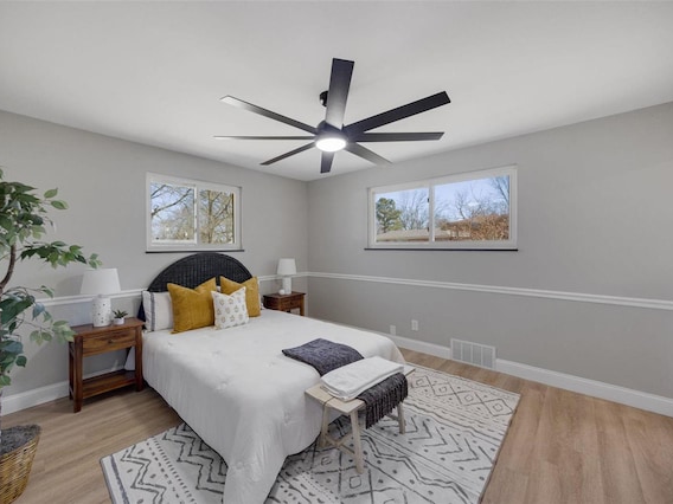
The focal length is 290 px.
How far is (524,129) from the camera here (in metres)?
3.06

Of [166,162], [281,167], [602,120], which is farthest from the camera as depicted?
[281,167]

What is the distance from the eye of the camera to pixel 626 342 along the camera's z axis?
2.76 m

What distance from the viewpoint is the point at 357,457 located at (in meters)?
1.81

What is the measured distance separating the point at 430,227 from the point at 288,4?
303cm

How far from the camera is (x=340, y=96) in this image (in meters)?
1.66

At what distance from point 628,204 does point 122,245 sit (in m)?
4.83

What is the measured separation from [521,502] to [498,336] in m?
1.90

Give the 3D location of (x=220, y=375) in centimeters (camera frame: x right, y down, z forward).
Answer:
(-79, 84, 195)

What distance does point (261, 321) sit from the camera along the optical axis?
10.7 feet

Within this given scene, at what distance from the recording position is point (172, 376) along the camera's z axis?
225 centimetres

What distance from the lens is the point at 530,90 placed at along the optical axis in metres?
2.30

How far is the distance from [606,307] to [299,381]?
9.44 feet

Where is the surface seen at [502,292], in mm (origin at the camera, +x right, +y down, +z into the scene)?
(1815, 451, 3343)

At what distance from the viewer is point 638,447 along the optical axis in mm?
2178

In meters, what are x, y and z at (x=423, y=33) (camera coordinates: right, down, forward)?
(0.47, -1.20, 1.64)

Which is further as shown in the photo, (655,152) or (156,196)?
(156,196)

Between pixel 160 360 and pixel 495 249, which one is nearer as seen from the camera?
pixel 160 360

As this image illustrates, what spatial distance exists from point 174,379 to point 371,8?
2.73 meters

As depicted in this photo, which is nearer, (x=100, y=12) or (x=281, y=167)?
(x=100, y=12)

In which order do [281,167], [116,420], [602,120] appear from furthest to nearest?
1. [281,167]
2. [602,120]
3. [116,420]

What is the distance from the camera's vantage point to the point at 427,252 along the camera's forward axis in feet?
12.7

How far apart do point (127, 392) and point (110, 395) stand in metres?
0.13
